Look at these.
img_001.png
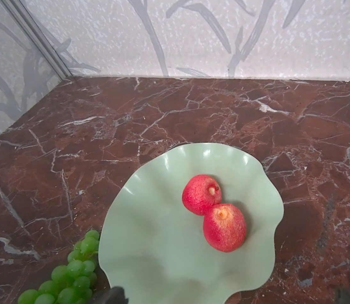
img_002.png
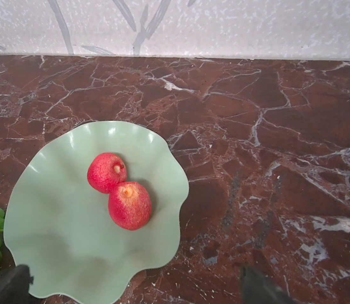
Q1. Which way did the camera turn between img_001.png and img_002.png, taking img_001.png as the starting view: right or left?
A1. right

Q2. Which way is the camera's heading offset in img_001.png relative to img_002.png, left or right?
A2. left

